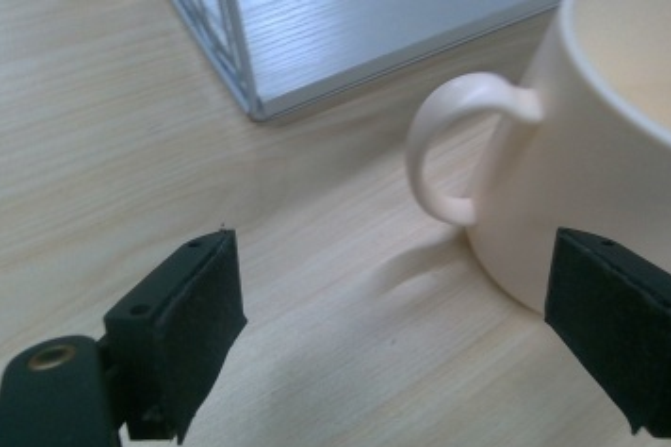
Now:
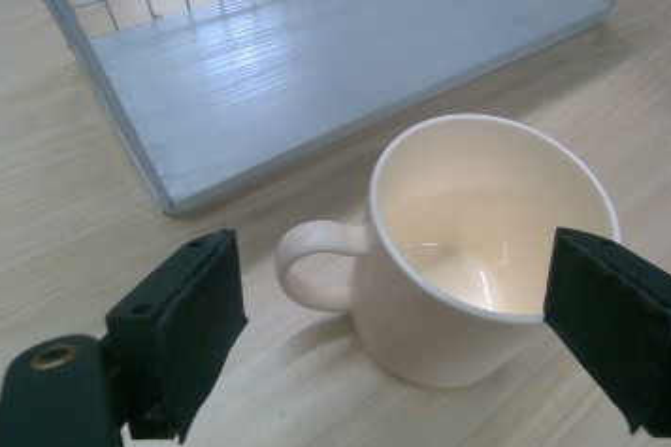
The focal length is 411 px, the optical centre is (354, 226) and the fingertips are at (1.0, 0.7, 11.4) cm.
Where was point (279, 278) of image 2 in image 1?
[410, 168]
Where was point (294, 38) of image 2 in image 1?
out of view
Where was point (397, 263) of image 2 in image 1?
[611, 106]
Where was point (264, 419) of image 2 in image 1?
[373, 344]
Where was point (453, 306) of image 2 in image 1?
out of view
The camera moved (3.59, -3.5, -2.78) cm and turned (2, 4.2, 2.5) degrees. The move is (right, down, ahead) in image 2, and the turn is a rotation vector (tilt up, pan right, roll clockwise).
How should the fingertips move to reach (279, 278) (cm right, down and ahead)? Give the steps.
Same point in image 1: (410, 168)
Lens distortion: small
Corrected for the turn = (410, 168) rotated by (-2, -4.2, -2.5) degrees = (377, 181)
Disparity in x = 377 − 279 = 98 px
Pixels from centre = 377 − 354 = 23 px
Depth = (focal length × move right − pixels from centre × move ahead) / disparity = (411 × 3.59 − 23 × (-2.78)) / 98 = (1475.49 − (-63.94)) / 98 = 1539.43 / 98 = 15.7 cm
Right of the camera = (x − centre x) × depth / focal length = (279 − 354) × 15.7 / 411 = -2.9 cm
Down from the camera = (y − centre y) × depth / focal length = (278 − 226) × 15.7 / 411 = 2.0 cm
Offset = (right, down, depth) − fingertips = (-2.9, 2.0, 15.7) − (1.0, 0.7, 11.4) = (-3.9, 1.3, 4.3) cm
Between the fingers? no
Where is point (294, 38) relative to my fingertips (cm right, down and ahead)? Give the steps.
Same point in image 1: out of view, so can't triangulate
Depth ≈ 28.8 cm
Right of the camera = (x − centre x) × depth / focal length = (294 − 354) × 28.8 / 411 = -4.2 cm
Down from the camera = (y − centre y) × depth / focal length = (38 − 226) × 28.8 / 411 = -13.2 cm
Offset = (right, down, depth) − fingertips = (-4.2, -13.2, 28.8) − (1.0, 0.7, 11.4) = (-5.2, -13.9, 17.4) cm
Between the fingers? no
